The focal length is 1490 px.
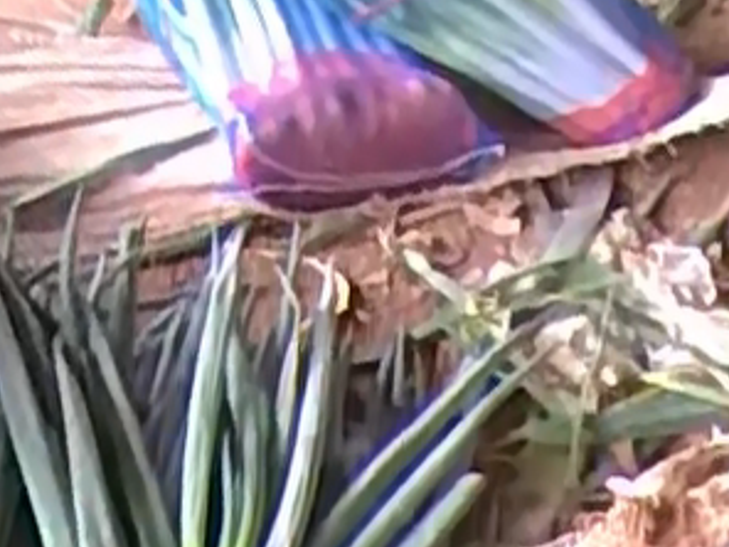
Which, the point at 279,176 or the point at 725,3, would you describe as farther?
the point at 725,3

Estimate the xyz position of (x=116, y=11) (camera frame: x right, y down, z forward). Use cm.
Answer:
(-31.9, -33.9, 193.5)

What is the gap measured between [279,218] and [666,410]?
1.445ft

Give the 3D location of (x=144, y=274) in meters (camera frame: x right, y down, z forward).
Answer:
(-0.213, 0.001, 1.455)

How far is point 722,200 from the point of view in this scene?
170.1 cm

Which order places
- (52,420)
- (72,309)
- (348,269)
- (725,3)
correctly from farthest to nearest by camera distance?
1. (725,3)
2. (348,269)
3. (72,309)
4. (52,420)

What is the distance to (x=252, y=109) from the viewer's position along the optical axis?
1.548 m

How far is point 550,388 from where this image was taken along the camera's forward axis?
1281 millimetres

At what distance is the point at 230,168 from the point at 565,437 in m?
0.520

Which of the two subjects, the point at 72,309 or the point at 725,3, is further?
the point at 725,3

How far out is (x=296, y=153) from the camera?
151.5 cm

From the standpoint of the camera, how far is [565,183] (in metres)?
1.625

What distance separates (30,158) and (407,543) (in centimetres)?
83.9

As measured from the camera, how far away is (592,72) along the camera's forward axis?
166.7 cm

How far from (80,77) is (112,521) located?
951 millimetres

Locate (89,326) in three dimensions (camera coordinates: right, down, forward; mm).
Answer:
(-211, 41, 1165)

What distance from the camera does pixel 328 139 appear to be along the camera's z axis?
158.2 centimetres

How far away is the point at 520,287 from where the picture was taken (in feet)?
4.813

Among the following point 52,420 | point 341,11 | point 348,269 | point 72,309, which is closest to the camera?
point 52,420

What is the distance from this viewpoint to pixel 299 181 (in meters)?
1.522

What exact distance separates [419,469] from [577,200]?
575 millimetres

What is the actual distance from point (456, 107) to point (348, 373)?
34.9 centimetres

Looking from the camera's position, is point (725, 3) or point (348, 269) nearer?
point (348, 269)
